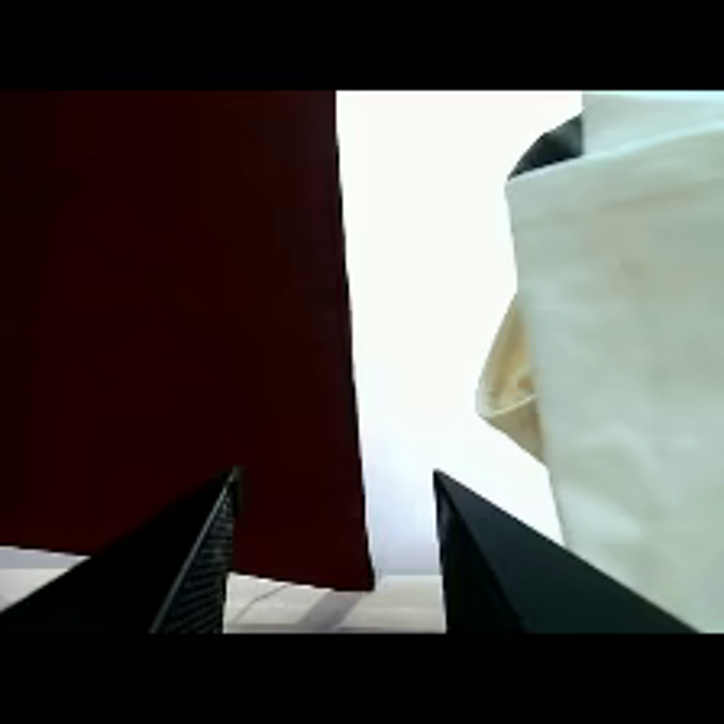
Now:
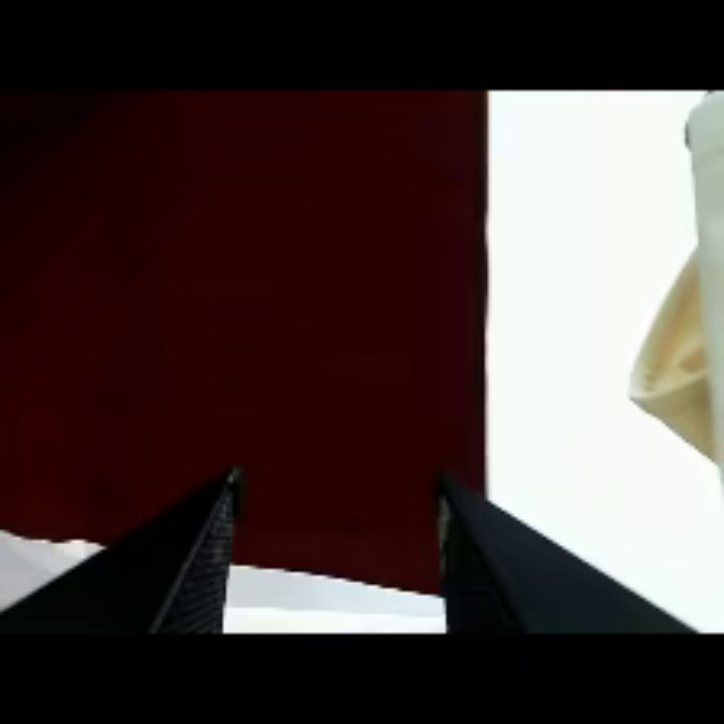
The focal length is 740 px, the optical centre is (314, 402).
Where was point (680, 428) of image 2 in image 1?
[518, 440]
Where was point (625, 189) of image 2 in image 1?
[475, 225]
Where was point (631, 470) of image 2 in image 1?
[480, 471]
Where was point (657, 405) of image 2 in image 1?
[502, 422]
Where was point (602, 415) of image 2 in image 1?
[457, 424]
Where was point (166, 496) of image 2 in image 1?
[58, 505]
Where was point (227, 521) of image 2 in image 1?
on the gripper
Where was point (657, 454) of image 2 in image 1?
[501, 457]
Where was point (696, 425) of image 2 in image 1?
[530, 439]
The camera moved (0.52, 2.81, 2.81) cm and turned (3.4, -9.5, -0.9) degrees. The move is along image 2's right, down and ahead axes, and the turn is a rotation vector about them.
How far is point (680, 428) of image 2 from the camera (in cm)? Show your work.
Match in image 1: (518, 440)
Lens distortion: small
Without the rotation = (518, 440) rotated by (-3.4, 9.5, 0.9) degrees = (658, 493)
Disparity in y = 493 - 428 = 65 px
Pixels from centre = 493 - 402 = 91 px
Depth = (focal length * move down - pixels from centre * move ahead) / disparity = (740 * 2.81 - 91 * 2.81) / 65 = (2079.4 - 255.71) / 65 = 1823.69 / 65 = 28.1 cm
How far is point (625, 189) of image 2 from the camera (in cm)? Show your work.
Match in image 1: (475, 225)
Lens distortion: small
Without the rotation = (475, 225) rotated by (-3.4, 9.5, 0.9) degrees = (609, 267)
Disparity in y = 267 - 189 = 78 px
Pixels from centre = 267 - 402 = -135 px
Depth = (focal length * move down - pixels from centre * move ahead) / disparity = (740 * 2.81 - (-135) * 2.81) / 78 = (2079.4 - (-379.35)) / 78 = 2458.75 / 78 = 31.5 cm
